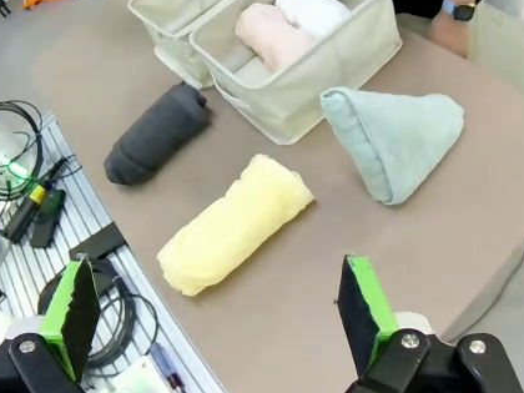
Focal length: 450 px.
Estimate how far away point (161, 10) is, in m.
0.939
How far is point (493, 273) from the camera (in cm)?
46.7
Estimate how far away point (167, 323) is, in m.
0.759
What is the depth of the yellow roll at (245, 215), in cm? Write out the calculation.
Physical size ≈ 21.7 cm
Edge pixels: (174, 286), (290, 171)
Size in the image = √((290 - 174)² + (286 - 171)²) = 163 px
Depth = focal length · physical size / size in the image = 450 · 21.7 / 163 = 59.9 cm
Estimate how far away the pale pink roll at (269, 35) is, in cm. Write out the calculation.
Physical size ≈ 7.7 cm
Edge pixels: (254, 51), (286, 19)
Size in the image = √((286 - 254)² + (51 - 19)²) = 45 px
Depth = focal length · physical size / size in the image = 450 · 7.7 / 45 = 77.0 cm
